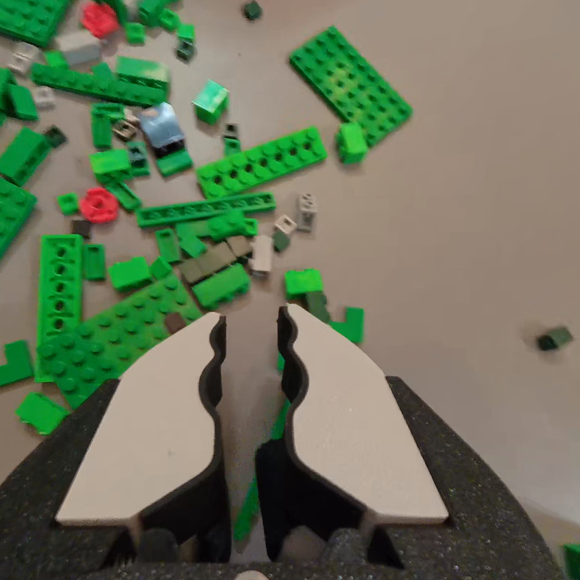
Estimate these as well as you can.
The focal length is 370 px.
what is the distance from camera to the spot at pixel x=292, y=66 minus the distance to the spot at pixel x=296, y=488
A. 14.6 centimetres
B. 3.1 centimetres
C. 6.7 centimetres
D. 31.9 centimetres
A
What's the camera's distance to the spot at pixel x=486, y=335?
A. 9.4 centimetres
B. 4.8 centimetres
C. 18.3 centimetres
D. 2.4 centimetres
C
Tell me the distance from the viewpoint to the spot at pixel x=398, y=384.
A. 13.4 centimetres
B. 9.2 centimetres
B
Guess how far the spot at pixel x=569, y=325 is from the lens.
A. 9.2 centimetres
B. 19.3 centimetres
B
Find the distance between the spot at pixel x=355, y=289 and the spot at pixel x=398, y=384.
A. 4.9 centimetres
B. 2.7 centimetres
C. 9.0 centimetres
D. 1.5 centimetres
C
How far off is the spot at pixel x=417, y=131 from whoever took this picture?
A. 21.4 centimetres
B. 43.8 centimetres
A
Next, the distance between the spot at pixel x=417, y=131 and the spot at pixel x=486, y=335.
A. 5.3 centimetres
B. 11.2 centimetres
B
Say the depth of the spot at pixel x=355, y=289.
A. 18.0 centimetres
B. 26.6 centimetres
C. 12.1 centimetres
A
